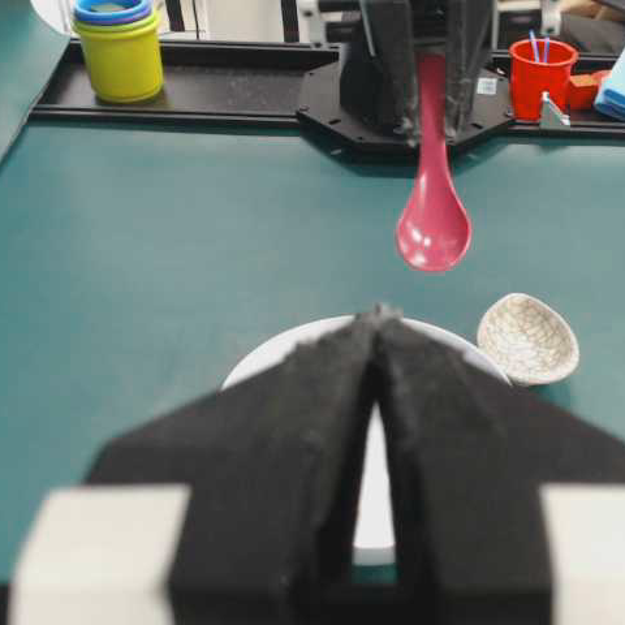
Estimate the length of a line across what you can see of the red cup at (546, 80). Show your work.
Real size ≈ 5.7 cm
Edge pixels: (509, 80), (568, 80)
Apparent size = 568 - 509 = 59 px
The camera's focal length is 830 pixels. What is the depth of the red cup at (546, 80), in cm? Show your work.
Distance from the camera = focal length * real size / apparent size = 830 * 5.7 / 59 = 80.2 cm
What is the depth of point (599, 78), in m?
0.857
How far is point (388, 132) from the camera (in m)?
0.738
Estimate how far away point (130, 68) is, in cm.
79.5
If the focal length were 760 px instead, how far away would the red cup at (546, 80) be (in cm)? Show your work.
Distance from the camera = focal length * real size / apparent size = 760 * 5.7 / 59 = 73.4 cm
